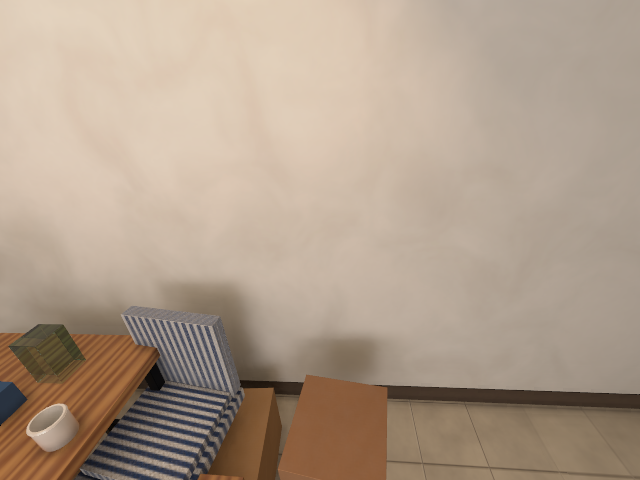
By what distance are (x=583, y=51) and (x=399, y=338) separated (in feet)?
4.400

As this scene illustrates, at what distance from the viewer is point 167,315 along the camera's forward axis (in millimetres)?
1118

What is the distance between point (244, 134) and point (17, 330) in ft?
6.503

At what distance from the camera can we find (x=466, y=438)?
4.884ft

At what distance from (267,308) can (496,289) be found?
112.7cm

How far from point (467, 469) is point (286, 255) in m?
1.389

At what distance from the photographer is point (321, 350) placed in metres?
1.575

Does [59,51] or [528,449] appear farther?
[528,449]

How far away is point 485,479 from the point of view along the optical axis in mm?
1327

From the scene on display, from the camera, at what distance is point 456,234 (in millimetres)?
1182

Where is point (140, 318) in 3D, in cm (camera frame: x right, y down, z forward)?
(-73.0, 31.9, 112.2)

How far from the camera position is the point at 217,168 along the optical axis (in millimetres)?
1139

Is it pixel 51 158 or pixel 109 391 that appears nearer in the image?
pixel 109 391

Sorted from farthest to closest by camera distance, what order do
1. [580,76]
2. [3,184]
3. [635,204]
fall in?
[3,184] > [635,204] > [580,76]

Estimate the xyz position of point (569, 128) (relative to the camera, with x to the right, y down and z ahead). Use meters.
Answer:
(0.874, -0.391, 0.966)

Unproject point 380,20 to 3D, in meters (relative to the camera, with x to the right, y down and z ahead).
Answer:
(0.192, -0.696, 0.874)

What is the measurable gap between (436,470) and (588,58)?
181.2 cm

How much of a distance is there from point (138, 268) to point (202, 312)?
1.294ft

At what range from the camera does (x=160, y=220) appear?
4.182 feet

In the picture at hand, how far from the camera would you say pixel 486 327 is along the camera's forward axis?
139.8cm

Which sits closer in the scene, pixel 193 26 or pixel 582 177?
pixel 193 26

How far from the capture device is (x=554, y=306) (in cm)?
130.6

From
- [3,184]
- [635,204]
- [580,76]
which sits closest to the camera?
[580,76]
